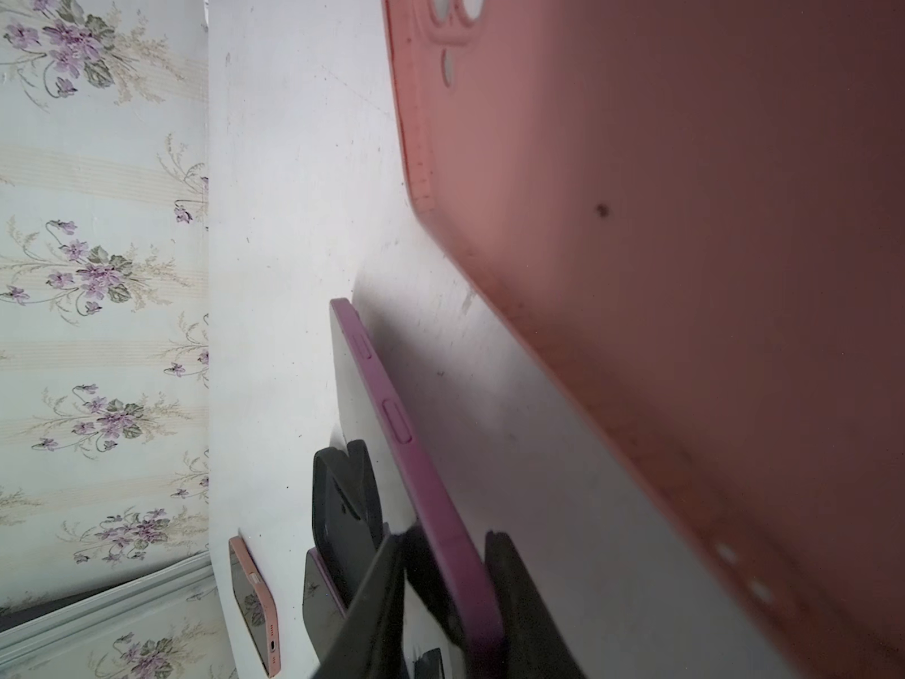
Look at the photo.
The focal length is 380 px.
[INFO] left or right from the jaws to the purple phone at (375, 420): Left
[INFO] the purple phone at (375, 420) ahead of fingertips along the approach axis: 0.023m
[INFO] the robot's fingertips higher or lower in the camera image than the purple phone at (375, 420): Lower
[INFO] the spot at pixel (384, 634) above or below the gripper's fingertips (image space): Below
